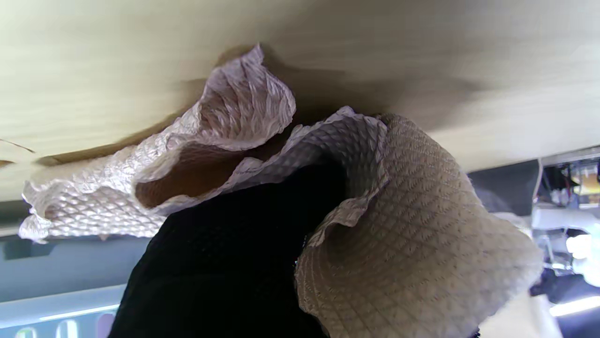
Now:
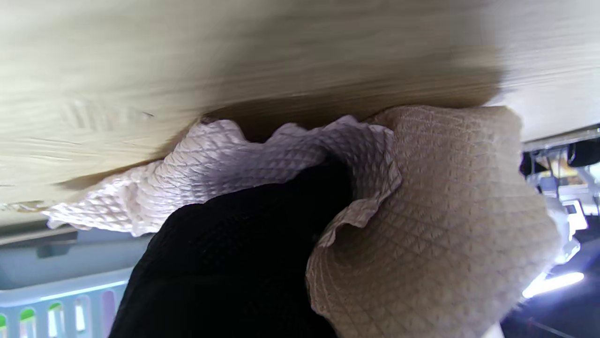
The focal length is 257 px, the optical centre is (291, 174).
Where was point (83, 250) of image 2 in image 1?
[72, 250]
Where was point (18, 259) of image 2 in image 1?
out of view
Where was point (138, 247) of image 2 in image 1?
hidden
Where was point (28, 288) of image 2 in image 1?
out of view
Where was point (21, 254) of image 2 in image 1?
out of view
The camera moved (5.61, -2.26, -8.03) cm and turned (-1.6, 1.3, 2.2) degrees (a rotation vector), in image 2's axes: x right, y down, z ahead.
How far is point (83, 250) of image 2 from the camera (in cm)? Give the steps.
Same point in image 1: (72, 250)
Lens distortion: small
Without the rotation = (72, 250) rotated by (1.6, -1.3, -2.2) degrees = (67, 252)
Parallax in x = 67 - 83 = -16 px
Pixels from centre = 67 - 291 = -224 px
Depth = (focal length * move right - pixels from centre * move ahead) / parallax = (257 * 5.61 - (-224) * (-8.03)) / (-16) = (1441.77 - 1798.72) / (-16) = -356.95 / (-16) = 22.3 cm
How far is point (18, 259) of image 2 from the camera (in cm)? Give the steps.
Same point in image 1: out of view, so can't triangulate
Depth ~ 21.8 cm
